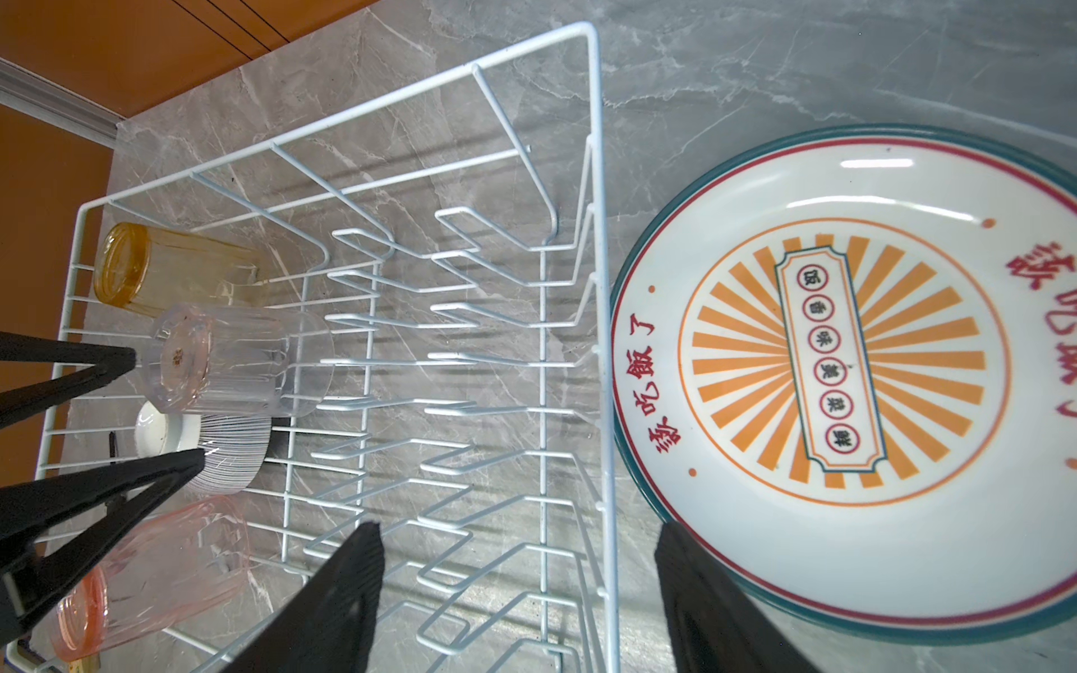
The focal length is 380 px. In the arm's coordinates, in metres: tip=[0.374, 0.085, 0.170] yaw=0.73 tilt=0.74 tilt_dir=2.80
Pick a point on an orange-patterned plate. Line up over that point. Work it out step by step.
Orange-patterned plate: at (847, 290)
Spot straight below the gripper: (622, 453)
Error right in the picture ≈ 0.112 m
Error up in the picture ≈ 0.079 m
Picture right, in the arm's axes = (cos(yaw), sin(yaw)) = (cos(0.73), sin(0.73)) = (0.745, 0.667)
Picture up, in the arm's axes = (-sin(yaw), cos(yaw)) = (-0.667, 0.745)
Move = error right * picture right + error up * picture up = 0.112 * (0.745, 0.667) + 0.079 * (-0.667, 0.745) = (0.031, 0.134) m
Target = tip + move = (0.374, 0.085) + (0.031, 0.134) = (0.405, 0.219) m
Distance to move = sqrt(0.031^2 + 0.134^2) = 0.138 m
Lined up before moving (within 0.02 m)? 0.138 >= 0.02, so no
